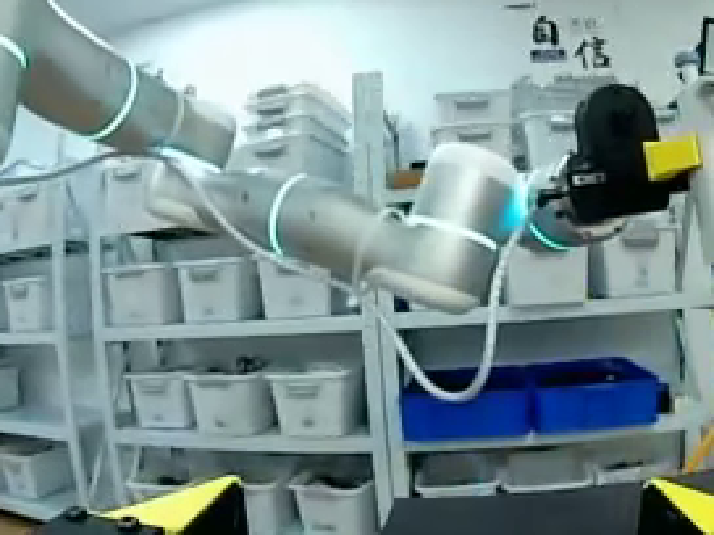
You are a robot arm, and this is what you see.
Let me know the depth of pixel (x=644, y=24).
215.0 cm.
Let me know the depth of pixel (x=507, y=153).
185.5 cm.
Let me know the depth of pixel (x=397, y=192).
183.8 cm.
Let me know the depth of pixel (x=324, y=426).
186.7 cm.
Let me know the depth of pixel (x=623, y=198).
40.1 cm.
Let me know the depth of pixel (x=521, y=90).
226.9 cm.
